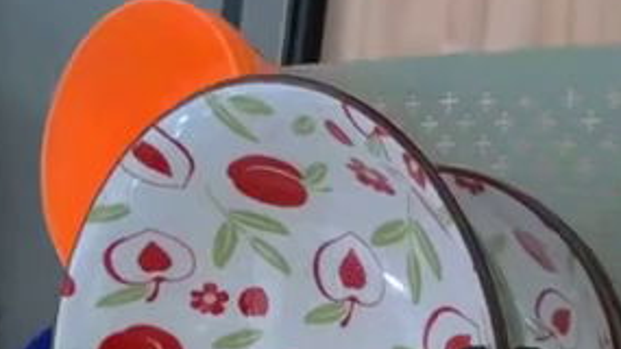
Between the point at (64, 177) and the point at (136, 319), which is further from where the shot was taken?
Answer: The point at (64, 177).
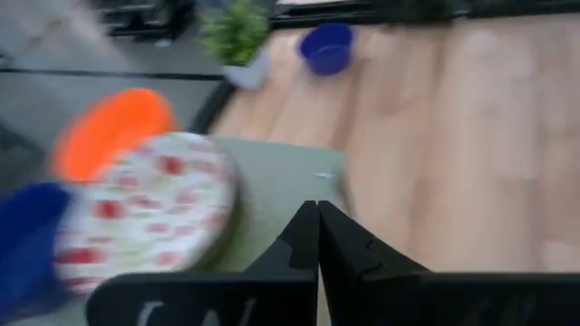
Between the point at (64, 167) and the point at (502, 139), which is further from where the shot was taken?
Answer: The point at (502, 139).
